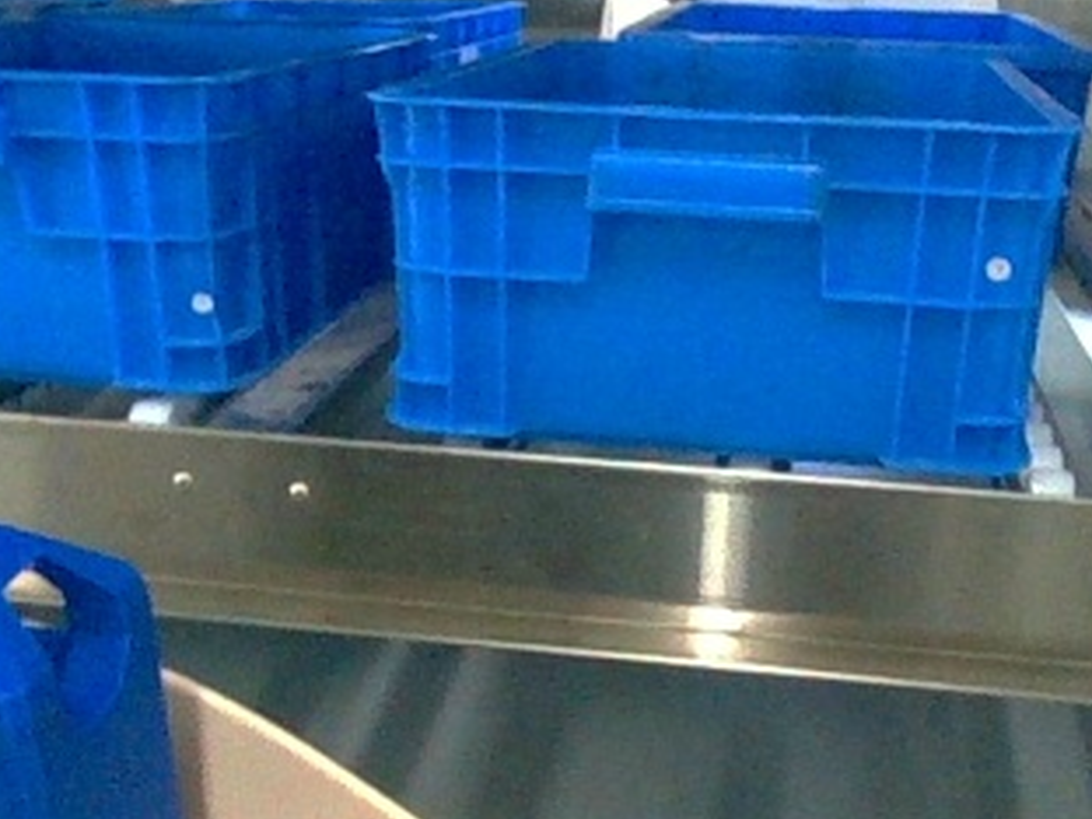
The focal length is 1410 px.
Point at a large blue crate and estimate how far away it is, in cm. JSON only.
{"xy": [719, 246], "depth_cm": 62.9}
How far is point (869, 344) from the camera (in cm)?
64.4
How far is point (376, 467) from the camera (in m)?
0.636
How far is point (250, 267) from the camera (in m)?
0.725
